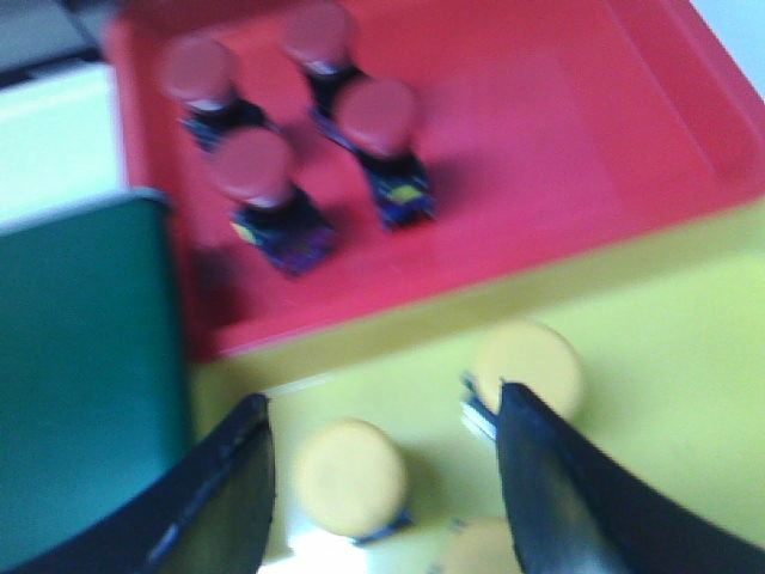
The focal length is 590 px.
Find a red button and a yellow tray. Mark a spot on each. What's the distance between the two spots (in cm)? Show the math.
Red button: pixel (254, 162), depth ≈ 25.9 cm
Yellow tray: pixel (660, 311), depth ≈ 29.1 cm
Gap in the image plane ≈ 20.5 cm
Depth gap = 29.1 - 25.9 = 3.2 cm
Straight-line distance = sqrt(gap in the image plane^2 + depth gap^2) = sqrt(20.5^2 + 3.2^2) = 20.7 cm
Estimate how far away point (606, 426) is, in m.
0.27
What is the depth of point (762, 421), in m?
0.27
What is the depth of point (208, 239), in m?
0.34
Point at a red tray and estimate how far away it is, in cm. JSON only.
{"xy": [588, 124], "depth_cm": 33.8}
